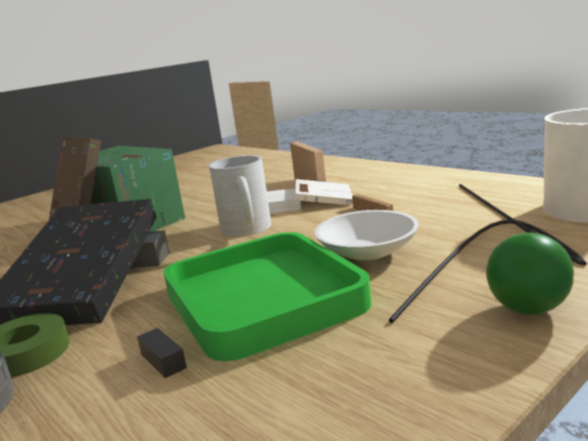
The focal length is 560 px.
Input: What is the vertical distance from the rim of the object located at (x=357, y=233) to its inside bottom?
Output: 2.3 cm
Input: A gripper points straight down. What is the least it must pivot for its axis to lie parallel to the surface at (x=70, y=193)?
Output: 25 degrees
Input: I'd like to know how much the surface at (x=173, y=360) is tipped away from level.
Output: 90 degrees
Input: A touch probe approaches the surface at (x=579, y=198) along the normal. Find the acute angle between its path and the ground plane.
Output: 0 degrees
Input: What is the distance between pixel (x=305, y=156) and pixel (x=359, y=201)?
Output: 15.5 cm
